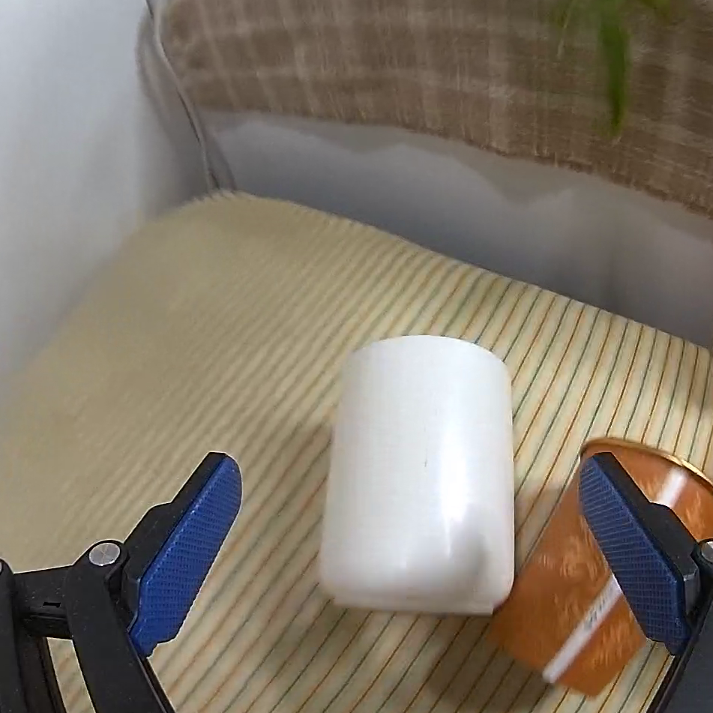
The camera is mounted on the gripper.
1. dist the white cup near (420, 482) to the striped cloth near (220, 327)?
Roughly 186 mm.
